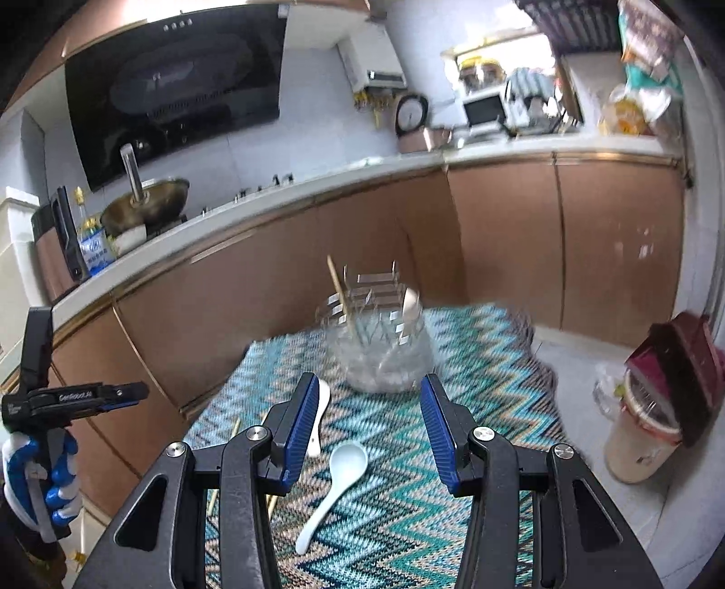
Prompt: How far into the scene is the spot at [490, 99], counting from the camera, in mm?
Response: ~1053 millimeters.

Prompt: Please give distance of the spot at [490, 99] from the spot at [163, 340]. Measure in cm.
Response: ~169.5 centimeters.

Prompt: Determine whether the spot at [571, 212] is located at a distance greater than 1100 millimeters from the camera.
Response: No.

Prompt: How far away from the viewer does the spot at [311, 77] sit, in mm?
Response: ~1082 millimeters.

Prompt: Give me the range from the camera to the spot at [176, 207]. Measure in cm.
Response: ~66.0 centimeters.

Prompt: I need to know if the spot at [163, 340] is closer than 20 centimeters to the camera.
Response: No.

